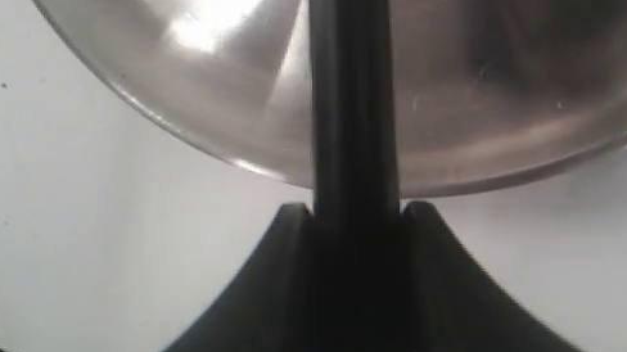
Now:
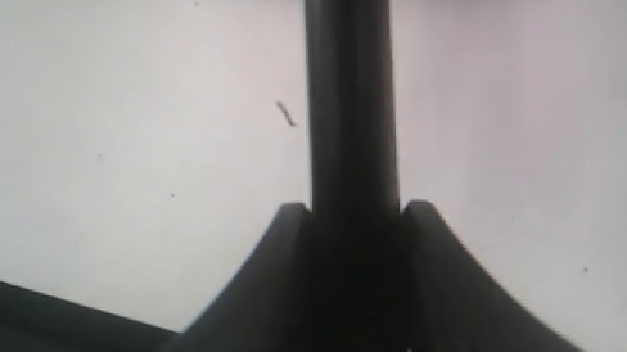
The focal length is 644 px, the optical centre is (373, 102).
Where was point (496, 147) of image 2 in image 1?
out of view
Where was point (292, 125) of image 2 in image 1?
hidden
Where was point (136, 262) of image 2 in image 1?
out of view
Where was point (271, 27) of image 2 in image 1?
hidden
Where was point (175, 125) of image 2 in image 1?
hidden
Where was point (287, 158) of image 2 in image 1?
hidden
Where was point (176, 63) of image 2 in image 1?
hidden
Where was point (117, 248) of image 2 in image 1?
out of view
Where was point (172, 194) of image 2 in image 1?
out of view
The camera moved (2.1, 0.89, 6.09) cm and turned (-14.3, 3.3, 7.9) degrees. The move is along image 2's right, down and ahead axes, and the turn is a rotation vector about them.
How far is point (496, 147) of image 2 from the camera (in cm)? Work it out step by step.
Match in image 1: out of view, so can't triangulate
Depth ~ 14.6 cm
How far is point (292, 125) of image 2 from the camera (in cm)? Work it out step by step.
Match in image 1: hidden, so can't triangulate
Depth ~ 15.8 cm
